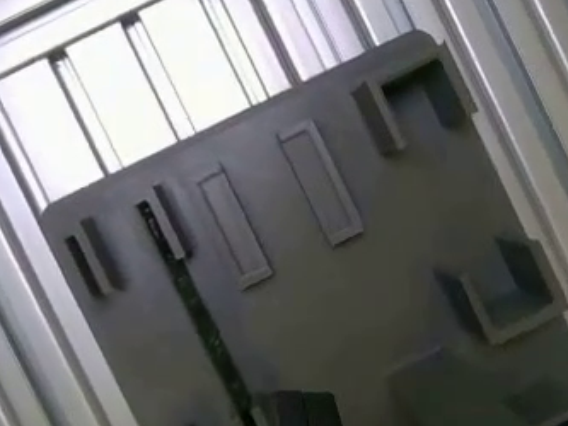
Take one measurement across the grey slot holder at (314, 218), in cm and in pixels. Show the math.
Real span ≈ 20.6 cm
Opposite edges: (133, 411), (520, 226)
Span in pixels = √((520 - 133)² + (411 - 226)²) = 429 px
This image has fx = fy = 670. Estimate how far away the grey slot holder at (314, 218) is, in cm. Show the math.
Depth = focal length · real span / span in pixels = 670 · 20.6 / 429 = 32.2 cm
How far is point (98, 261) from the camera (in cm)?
29.8
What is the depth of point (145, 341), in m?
0.32
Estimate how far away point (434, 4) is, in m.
0.33
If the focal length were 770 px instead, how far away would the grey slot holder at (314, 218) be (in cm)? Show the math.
Depth = focal length · real span / span in pixels = 770 · 20.6 / 429 = 37.0 cm
